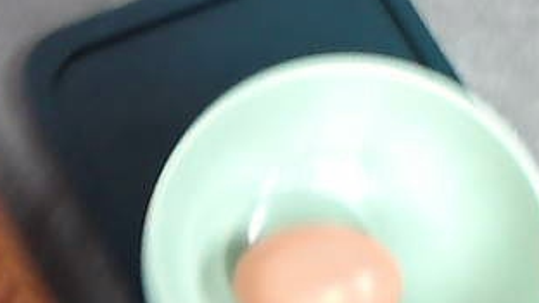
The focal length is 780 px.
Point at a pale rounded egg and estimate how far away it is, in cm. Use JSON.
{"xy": [311, 284], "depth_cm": 28.9}
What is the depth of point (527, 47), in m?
0.366
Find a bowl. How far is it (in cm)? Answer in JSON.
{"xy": [375, 146], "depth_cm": 30.8}
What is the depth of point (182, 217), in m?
0.263
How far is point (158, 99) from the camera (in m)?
0.322
